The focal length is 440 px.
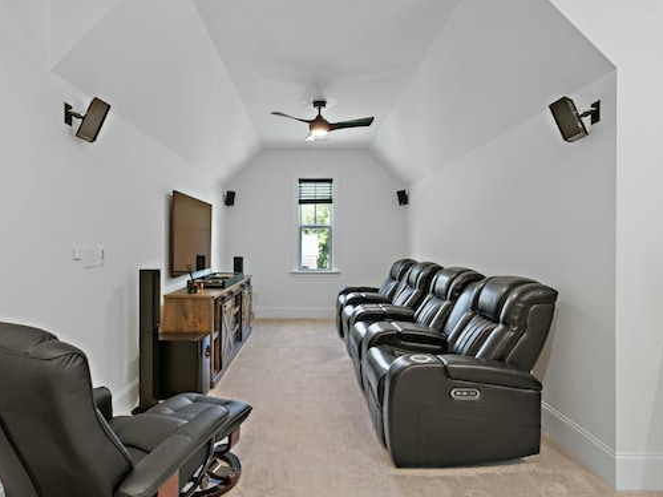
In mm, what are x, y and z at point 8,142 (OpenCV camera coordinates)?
(-1517, -496, 1992)

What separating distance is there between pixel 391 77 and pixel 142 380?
3512mm

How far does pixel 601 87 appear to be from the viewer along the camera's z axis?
8.18ft

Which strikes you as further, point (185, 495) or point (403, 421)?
point (403, 421)

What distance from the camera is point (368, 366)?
3.08 meters

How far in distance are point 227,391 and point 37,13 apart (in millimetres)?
3035

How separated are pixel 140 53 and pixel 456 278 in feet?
9.85

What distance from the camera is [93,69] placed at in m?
2.52

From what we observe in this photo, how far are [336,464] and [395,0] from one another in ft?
9.61

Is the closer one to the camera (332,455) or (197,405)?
(197,405)

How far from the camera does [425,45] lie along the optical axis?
144 inches

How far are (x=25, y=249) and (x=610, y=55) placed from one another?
3.13 meters

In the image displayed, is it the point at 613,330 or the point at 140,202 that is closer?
the point at 613,330

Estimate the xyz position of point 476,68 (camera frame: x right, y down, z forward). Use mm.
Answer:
(1073, -1344, 3357)

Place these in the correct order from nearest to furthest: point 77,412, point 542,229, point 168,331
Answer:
point 77,412
point 542,229
point 168,331

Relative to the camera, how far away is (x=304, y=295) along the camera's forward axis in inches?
300

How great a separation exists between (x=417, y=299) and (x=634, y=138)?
8.87 ft

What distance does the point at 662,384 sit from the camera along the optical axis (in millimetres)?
2422

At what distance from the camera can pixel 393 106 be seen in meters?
5.28

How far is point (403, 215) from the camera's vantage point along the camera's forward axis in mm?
7720

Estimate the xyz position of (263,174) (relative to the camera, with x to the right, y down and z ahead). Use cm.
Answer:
(-117, -127, 754)

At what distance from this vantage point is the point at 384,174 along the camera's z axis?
767cm

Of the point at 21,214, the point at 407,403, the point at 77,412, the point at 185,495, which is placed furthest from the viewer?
the point at 407,403
